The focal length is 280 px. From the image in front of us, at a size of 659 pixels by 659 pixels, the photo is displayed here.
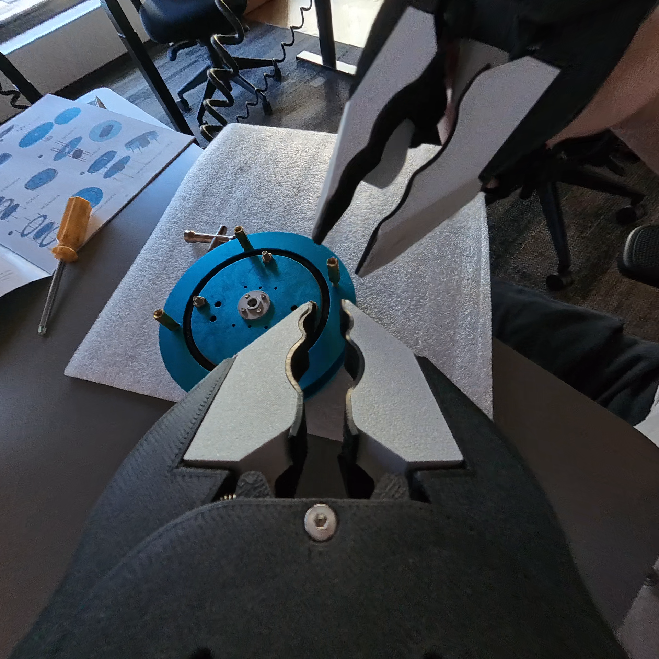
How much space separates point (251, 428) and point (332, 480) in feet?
0.310

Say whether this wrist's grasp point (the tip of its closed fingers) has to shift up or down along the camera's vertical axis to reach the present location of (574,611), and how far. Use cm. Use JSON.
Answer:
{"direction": "down", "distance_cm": 5.8}

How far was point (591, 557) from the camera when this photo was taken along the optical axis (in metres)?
0.118

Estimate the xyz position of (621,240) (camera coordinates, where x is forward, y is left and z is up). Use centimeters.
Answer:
(95.2, -100.6, 30.7)

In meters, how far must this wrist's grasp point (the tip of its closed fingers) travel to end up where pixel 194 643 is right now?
0.130

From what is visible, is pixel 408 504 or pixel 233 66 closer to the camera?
pixel 408 504

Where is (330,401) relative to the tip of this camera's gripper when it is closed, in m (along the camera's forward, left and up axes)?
(0.009, -0.001, -0.056)

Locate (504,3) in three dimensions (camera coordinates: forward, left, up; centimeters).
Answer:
(10.3, -6.5, 12.1)

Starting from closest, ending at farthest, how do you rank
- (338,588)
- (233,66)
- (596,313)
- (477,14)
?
(338,588), (477,14), (596,313), (233,66)

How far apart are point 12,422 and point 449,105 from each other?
34.2cm

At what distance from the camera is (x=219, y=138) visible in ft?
1.009

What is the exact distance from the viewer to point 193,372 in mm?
154

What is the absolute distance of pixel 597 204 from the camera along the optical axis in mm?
1028

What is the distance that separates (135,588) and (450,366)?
0.154 metres

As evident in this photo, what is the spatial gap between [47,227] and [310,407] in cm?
33.5

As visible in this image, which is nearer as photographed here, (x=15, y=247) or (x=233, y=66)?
(x=15, y=247)

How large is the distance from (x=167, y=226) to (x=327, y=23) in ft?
6.809

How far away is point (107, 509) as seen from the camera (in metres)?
0.056

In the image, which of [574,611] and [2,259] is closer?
[574,611]

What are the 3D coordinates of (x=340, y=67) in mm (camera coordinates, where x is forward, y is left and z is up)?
(1680, -68, 1594)

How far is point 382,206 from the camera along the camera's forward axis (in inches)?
8.80

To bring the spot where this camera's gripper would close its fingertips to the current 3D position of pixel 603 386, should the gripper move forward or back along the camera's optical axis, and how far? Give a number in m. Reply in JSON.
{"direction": "forward", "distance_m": 0.092}

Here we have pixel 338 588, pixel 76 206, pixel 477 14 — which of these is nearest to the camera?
pixel 338 588

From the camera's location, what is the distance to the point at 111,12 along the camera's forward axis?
101.6 cm

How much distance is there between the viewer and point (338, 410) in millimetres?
159

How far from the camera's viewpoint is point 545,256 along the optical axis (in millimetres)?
971
